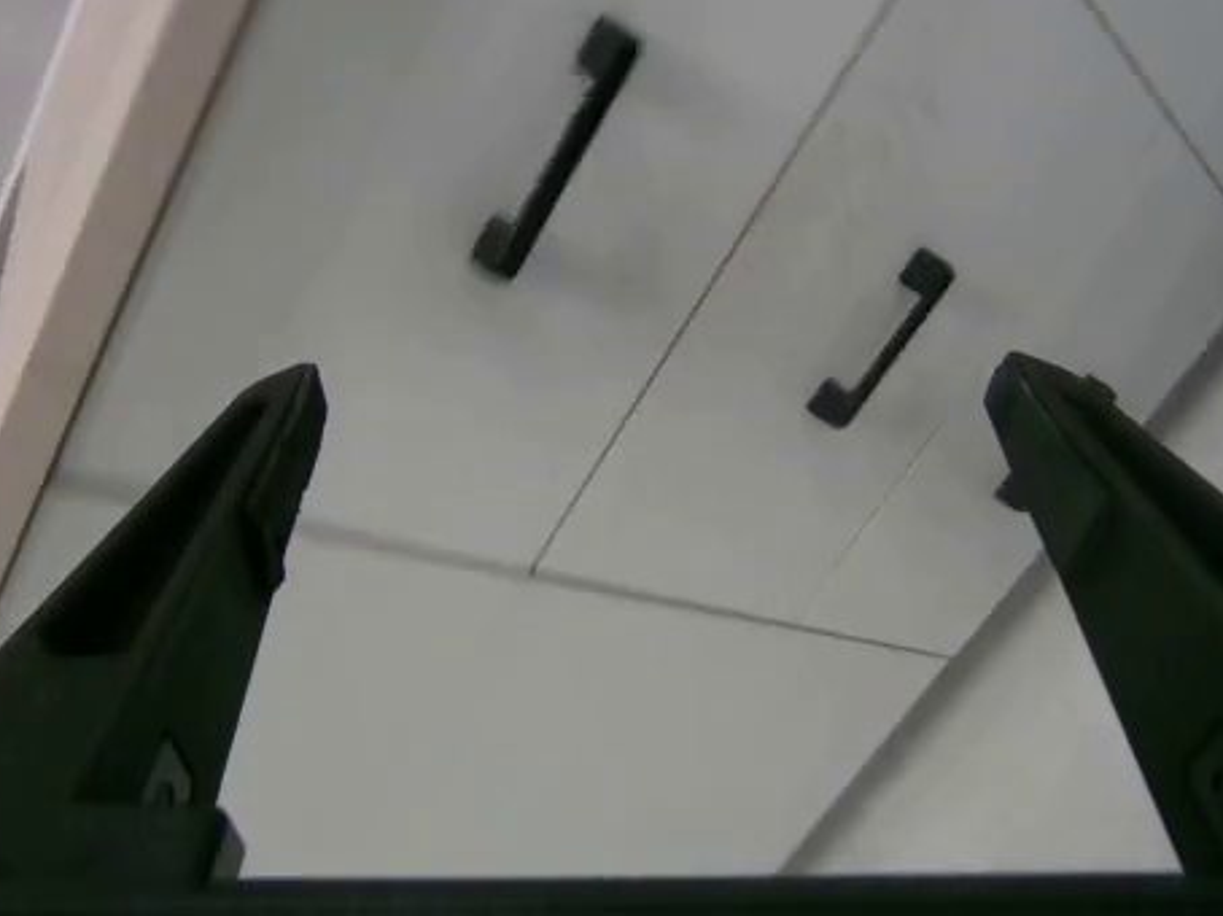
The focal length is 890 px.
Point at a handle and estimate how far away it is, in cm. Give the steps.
Position in the image: (607, 55)
Edge pixels: (491, 270), (622, 28)
Span in pixels = √((622 - 491)² + (270 - 28)²) = 275 px
Actual span ≈ 9.6 cm
Distance from the camera = focal length × actual span / span in pixels = 890 × 9.6 / 275 = 31.1 cm
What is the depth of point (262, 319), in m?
0.319
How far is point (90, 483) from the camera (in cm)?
31.5
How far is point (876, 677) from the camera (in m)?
0.602
